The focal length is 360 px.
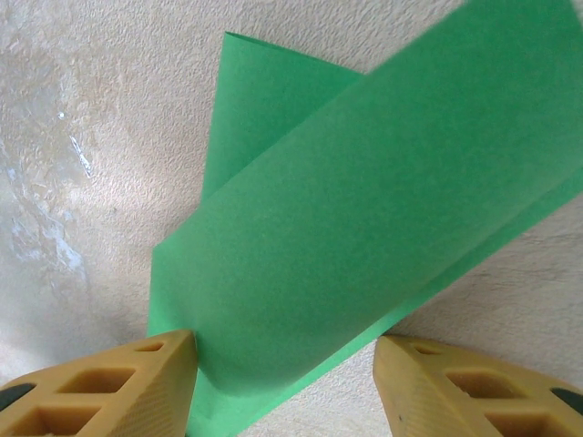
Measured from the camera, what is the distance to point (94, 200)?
0.11m

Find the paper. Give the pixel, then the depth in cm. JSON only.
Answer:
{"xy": [364, 228], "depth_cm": 7.1}

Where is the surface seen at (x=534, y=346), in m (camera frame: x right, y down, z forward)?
(0.051, 0.027, 0.074)

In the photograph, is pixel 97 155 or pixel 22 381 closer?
pixel 22 381

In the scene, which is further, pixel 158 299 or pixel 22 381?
pixel 158 299

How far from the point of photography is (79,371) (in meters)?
0.07

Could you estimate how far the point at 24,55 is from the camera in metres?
0.10

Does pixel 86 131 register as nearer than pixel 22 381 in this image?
No

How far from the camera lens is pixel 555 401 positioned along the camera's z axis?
2.33 inches

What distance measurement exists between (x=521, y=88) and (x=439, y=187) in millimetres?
19

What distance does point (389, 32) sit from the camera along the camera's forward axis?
61 millimetres

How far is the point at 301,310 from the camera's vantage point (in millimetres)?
83

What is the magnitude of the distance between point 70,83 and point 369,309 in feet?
0.31

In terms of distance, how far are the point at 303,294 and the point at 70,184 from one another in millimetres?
82

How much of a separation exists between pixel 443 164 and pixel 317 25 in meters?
0.03

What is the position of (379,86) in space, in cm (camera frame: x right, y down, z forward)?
(1.6, -2.2, 6.2)

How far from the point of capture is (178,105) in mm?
84

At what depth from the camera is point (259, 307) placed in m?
0.09
